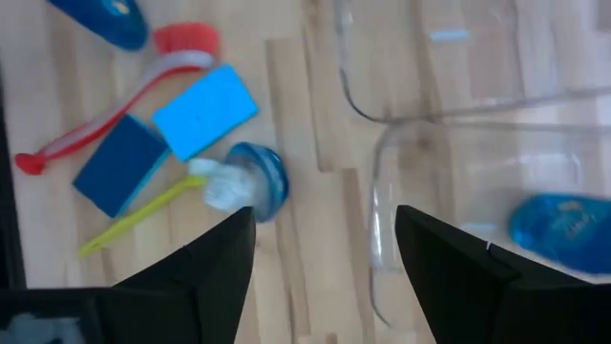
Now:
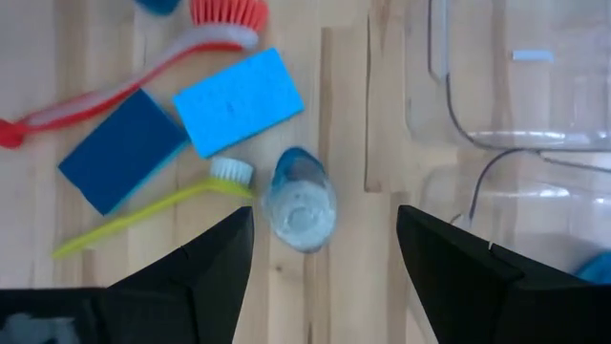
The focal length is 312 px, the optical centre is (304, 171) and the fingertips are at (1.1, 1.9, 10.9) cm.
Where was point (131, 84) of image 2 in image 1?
[118, 110]
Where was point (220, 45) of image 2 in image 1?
[182, 69]
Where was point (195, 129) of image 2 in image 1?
[173, 139]
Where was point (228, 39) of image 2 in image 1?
[188, 63]
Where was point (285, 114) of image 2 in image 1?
[242, 116]
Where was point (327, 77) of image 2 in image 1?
[274, 81]
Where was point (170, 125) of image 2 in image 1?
[153, 139]
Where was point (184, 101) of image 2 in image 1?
[162, 118]
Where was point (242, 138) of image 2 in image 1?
[212, 141]
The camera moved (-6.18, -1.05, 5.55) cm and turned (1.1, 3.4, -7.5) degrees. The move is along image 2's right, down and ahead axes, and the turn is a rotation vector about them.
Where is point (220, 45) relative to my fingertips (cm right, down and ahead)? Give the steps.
Match in image 1: (182, 69)
Lens distortion: small
Corrected for the turn = (182, 69) rotated by (-1.1, -3.4, 7.5) degrees = (175, 57)
Parallax in x = 175 − 220 = -45 px
Pixels from centre = 175 − 304 = -129 px
Depth = (focal length × move right − pixels from centre × move ahead) ÷ parallax = (312 × (-6.18) − (-129) × 5.55) ÷ (-45) = (-1928.16 − (-715.95)) ÷ (-45) = -1212.21 ÷ (-45) = 26.9 cm
Right of the camera = (x − centre x) × depth ÷ focal length = (220 − 304) × 26.9 ÷ 312 = -7.2 cm
Down from the camera = (y − centre y) × depth ÷ focal length = (45 − 171) × 26.9 ÷ 312 = -10.9 cm
Offset = (right, down, depth) − fingertips = (-7.2, -10.9, 26.9) − (1.1, 1.9, 10.9) = (-8.3, -12.8, 16.0) cm
Would closing now pinch that exact spot? no
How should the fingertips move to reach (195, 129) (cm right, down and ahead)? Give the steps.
Match in image 1: (173, 139)
Lens distortion: small
Corrected for the turn = (173, 139) rotated by (-1.1, -3.4, 7.5) degrees = (156, 126)
Parallax in x = 156 − 195 = -39 px
Pixels from centre = 156 − 304 = -148 px
Depth = (focal length × move right − pixels from centre × move ahead) ÷ parallax = (312 × (-6.18) − (-148) × 5.55) ÷ (-39) = (-1928.16 − (-821.4)) ÷ (-39) = -1106.76 ÷ (-39) = 28.4 cm
Right of the camera = (x − centre x) × depth ÷ focal length = (195 − 304) × 28.4 ÷ 312 = -9.9 cm
Down from the camera = (y − centre y) × depth ÷ focal length = (129 − 171) × 28.4 ÷ 312 = -3.8 cm
Offset = (right, down, depth) − fingertips = (-9.9, -3.8, 28.4) − (1.1, 1.9, 10.9) = (-11.0, -5.7, 17.5) cm
Would closing now pinch that exact spot? no
